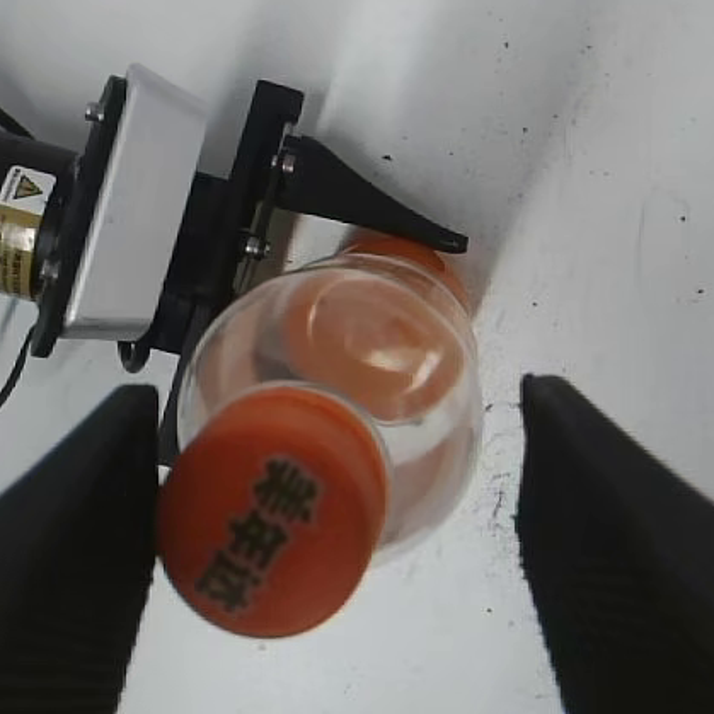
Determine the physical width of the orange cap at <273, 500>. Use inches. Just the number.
1
